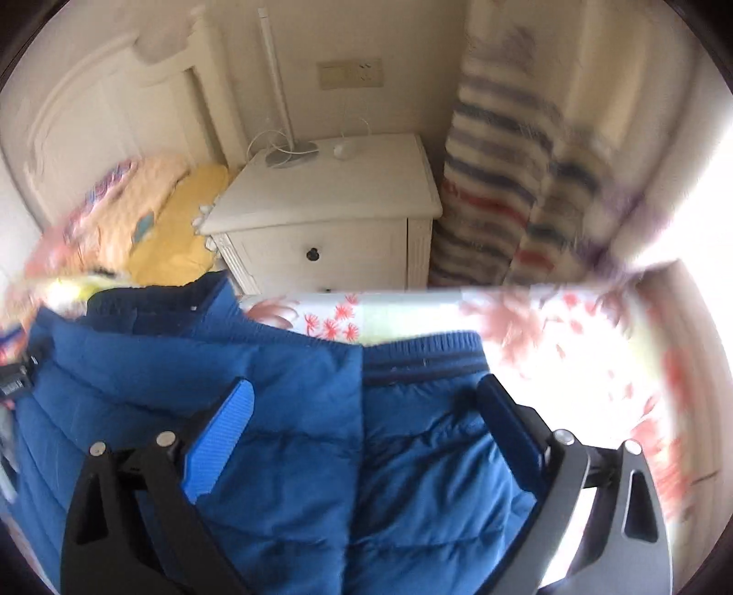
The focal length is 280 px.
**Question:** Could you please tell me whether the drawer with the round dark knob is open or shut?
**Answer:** The drawer is shut.

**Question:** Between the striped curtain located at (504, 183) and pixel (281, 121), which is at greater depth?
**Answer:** Pixel (281, 121).

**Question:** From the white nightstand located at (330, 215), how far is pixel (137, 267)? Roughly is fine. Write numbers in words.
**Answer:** Twenty inches.

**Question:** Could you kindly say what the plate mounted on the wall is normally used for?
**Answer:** Plugging in electrical devices.

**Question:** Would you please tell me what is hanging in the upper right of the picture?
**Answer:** A striped curtain.

